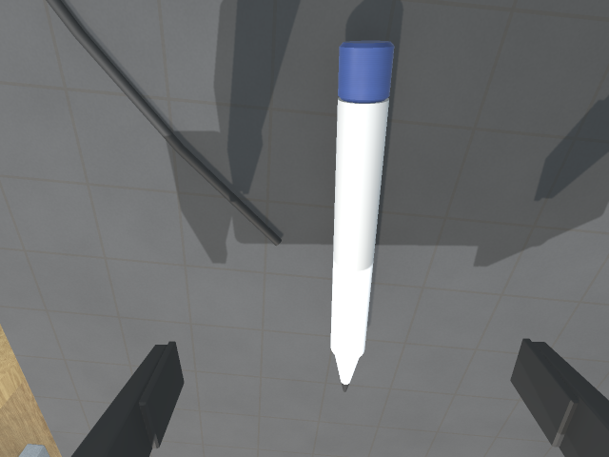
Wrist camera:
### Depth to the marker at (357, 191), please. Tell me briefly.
Roughly 0.110 meters.

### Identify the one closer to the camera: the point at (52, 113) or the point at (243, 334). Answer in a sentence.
The point at (52, 113) is nearer.

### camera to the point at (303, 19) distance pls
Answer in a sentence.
It's about 0.100 meters away.

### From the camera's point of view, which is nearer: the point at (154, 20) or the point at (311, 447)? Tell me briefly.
Should be the point at (154, 20).

